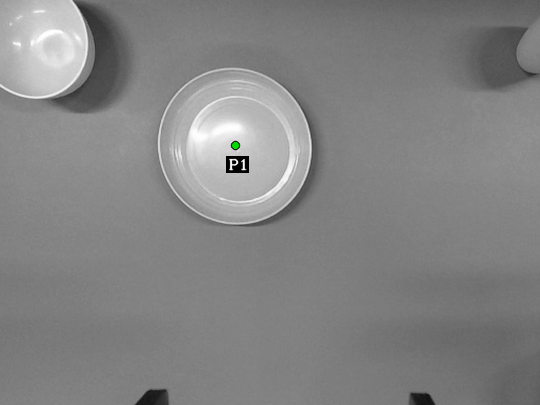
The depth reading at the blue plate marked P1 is 54.3 centimeters.
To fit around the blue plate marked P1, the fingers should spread 20.0 centimeters.
